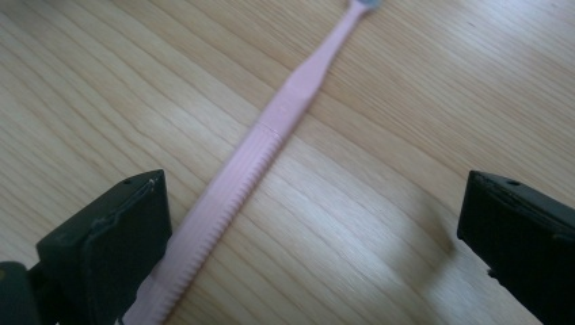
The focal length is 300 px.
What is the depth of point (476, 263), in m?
0.098
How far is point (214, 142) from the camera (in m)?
0.108
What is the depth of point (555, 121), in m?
0.118
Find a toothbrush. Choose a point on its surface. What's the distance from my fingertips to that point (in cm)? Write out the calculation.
Where the fingertips would meet: pixel (310, 179), depth ≈ 11.2 cm
Toothbrush: pixel (193, 241), depth ≈ 9.7 cm
Forward = object depth − fingertip depth = 9.7 − 11.2 = -1.5 cm
Right of the fingertips ≈ -4.0 cm
Down from the fingertips ≈ 2.0 cm
Straight-line distance = √(forward² + right² + down²) = √((-1.5)² + (-4.0)² + 2.0²) = 4.7 cm
